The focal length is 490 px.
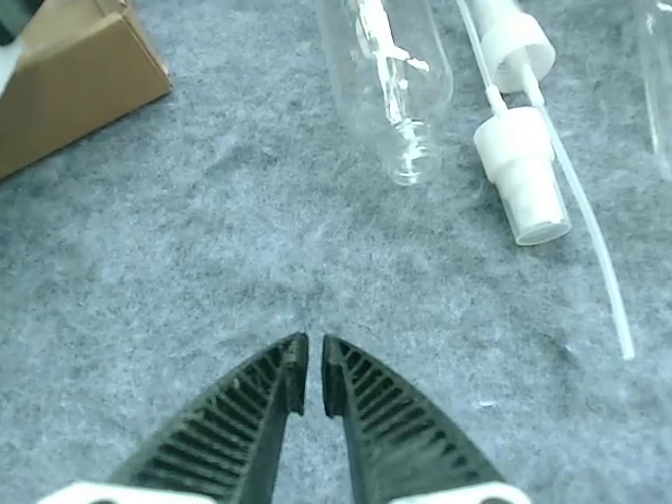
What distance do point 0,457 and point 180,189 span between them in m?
0.111

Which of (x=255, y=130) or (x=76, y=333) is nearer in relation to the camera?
(x=76, y=333)

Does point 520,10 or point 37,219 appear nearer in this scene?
point 520,10

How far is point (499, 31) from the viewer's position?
0.579 ft

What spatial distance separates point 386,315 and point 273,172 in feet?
0.237

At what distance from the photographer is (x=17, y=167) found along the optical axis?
0.213 m

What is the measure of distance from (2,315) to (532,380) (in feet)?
0.622

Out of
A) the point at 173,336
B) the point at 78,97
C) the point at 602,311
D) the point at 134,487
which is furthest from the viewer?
the point at 78,97

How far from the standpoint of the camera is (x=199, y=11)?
0.769ft

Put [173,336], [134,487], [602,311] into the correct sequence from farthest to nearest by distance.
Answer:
[173,336]
[602,311]
[134,487]

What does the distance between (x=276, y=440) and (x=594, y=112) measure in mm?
157

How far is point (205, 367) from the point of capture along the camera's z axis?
0.166 metres

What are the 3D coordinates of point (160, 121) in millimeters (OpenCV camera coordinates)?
(-75, -56, 212)

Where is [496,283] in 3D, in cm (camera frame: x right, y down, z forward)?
(5.2, 1.0, 15.9)

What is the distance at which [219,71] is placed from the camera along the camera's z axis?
0.713 ft

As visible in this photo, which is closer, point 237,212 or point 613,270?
point 613,270

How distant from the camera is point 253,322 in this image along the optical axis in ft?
0.553

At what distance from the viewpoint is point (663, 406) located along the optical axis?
137 millimetres

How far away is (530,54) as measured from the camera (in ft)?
0.569

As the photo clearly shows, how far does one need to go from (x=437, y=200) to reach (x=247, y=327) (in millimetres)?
80

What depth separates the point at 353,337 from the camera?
160 mm

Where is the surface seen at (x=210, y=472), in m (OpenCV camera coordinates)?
(-0.021, 0.036, 0.081)

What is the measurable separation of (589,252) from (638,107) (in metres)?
0.061
